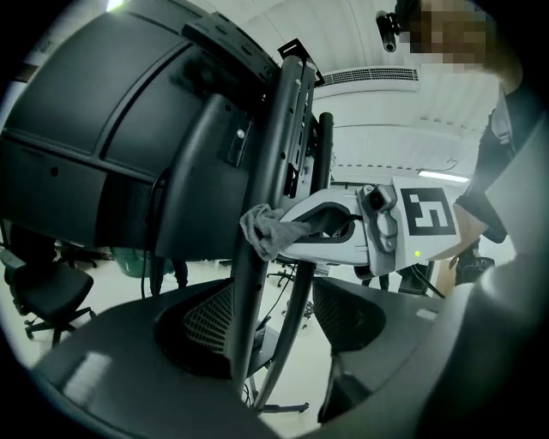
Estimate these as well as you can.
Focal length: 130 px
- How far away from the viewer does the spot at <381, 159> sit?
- around 2258 millimetres
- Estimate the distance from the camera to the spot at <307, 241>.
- around 134 millimetres
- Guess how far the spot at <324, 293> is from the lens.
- around 71 millimetres
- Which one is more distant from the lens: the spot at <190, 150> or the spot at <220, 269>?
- the spot at <220, 269>
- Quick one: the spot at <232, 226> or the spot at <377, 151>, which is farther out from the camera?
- the spot at <377, 151>
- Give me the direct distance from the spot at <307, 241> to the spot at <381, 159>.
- around 3424 millimetres
